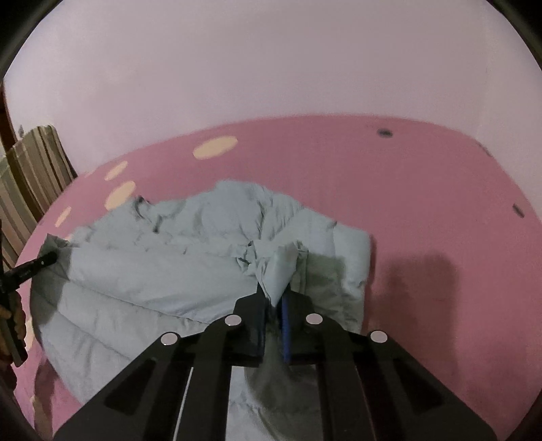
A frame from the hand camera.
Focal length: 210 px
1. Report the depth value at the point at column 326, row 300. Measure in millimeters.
~158 millimetres.
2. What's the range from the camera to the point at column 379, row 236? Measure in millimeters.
~204 millimetres.
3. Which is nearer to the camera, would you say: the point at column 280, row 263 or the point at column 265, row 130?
The point at column 280, row 263.
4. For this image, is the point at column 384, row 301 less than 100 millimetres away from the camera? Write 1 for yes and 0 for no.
0
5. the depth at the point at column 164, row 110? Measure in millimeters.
~502 millimetres.
